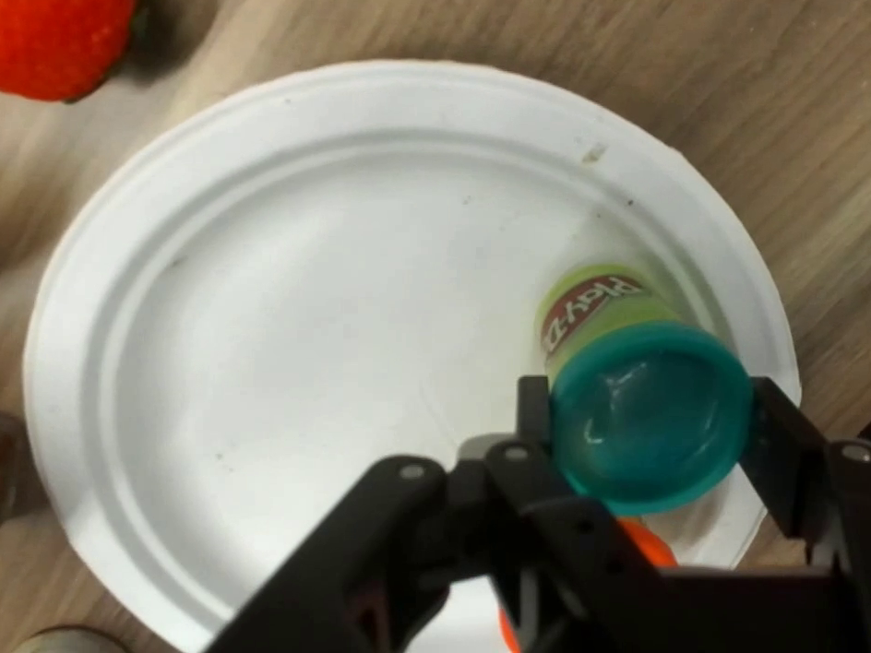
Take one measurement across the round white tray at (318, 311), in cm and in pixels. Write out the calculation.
Actual size ≈ 19.3 cm
Edge pixels: (33, 449), (698, 173)
Apparent size = √((698 − 33)² + (449 − 173)²) = 720 px
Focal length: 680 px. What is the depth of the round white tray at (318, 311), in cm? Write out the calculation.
Distance from the camera = focal length × actual size ÷ apparent size = 680 × 19.3 ÷ 720 = 18.2 cm
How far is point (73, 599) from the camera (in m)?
0.233
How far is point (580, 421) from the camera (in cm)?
15.8
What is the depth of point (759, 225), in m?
0.198
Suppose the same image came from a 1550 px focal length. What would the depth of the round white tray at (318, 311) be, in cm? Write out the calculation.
Distance from the camera = focal length × actual size ÷ apparent size = 1550 × 19.3 ÷ 720 = 41.5 cm
